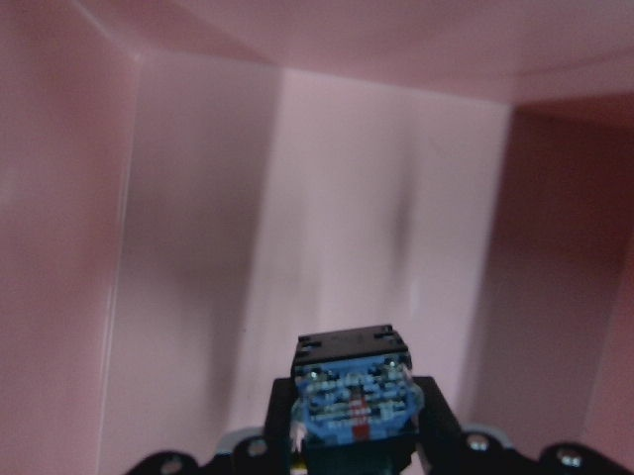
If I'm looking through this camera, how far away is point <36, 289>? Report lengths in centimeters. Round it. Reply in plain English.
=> Seen from the camera, point <36, 289> lies at a depth of 15 cm.
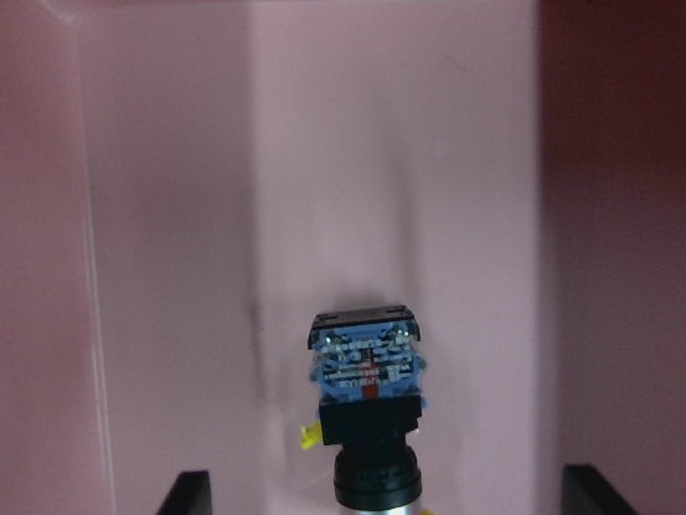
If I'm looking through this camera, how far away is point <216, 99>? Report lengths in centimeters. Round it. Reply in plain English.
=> Seen from the camera, point <216, 99> lies at a depth of 20 cm.
